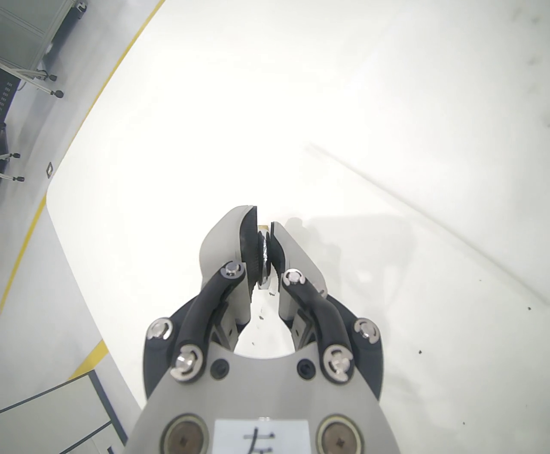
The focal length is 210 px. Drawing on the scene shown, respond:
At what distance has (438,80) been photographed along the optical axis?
0.434 ft

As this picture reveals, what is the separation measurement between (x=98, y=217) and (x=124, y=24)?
197.5 cm

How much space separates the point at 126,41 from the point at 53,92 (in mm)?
893

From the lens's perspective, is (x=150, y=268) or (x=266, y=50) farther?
(x=150, y=268)

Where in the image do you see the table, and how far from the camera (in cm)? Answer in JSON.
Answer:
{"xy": [387, 107], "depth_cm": 14.5}

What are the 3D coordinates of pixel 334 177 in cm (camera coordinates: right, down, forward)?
(5.2, -3.9, 15.8)

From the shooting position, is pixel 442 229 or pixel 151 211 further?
pixel 151 211

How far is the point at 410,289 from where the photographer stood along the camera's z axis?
0.141m

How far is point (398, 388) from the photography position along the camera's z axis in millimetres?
143

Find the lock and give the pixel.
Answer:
(264,258)

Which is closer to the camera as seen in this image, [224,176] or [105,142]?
[224,176]

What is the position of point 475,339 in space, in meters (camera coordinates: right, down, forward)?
(0.141, 0.076, 0.126)

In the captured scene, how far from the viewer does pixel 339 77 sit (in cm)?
15.6

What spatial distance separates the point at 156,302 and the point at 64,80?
8.380 feet

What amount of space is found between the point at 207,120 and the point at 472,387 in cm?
30.4

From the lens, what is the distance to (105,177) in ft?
0.829

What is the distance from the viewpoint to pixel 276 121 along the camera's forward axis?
17.4 cm

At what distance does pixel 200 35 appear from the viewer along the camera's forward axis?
202mm

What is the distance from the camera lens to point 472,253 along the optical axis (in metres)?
0.128
